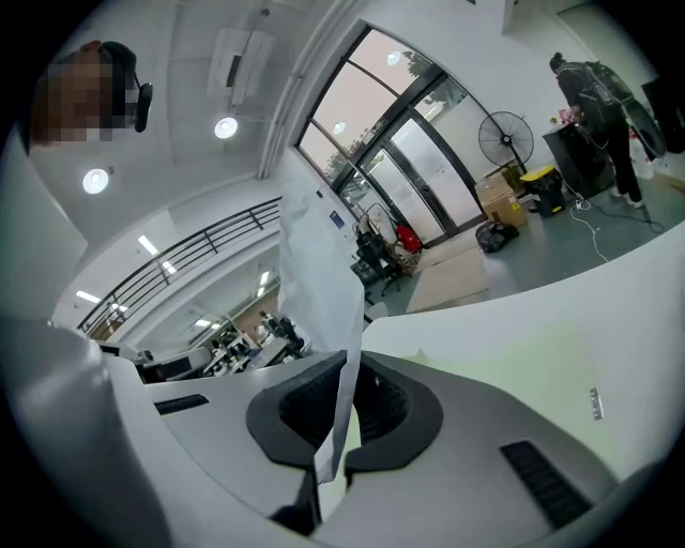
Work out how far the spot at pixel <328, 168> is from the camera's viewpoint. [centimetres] about 368.9 cm
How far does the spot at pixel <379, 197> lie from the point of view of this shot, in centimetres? about 332.7 cm
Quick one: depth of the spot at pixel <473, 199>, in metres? about 2.295 m
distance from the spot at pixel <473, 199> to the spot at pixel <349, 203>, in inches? about 109.0 in
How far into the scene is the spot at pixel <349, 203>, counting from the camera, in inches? about 154.8 in
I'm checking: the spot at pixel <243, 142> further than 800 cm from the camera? no
